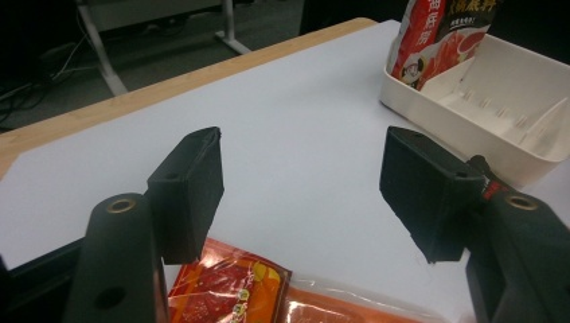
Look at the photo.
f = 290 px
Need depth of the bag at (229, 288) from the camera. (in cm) 22.8 cm.
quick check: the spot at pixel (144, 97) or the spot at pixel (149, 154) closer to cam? The spot at pixel (149, 154).
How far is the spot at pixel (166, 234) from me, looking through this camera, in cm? 7.6 cm.
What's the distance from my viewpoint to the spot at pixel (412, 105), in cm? 38.0 cm.
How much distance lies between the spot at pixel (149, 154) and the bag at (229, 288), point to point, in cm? 18.6 cm.
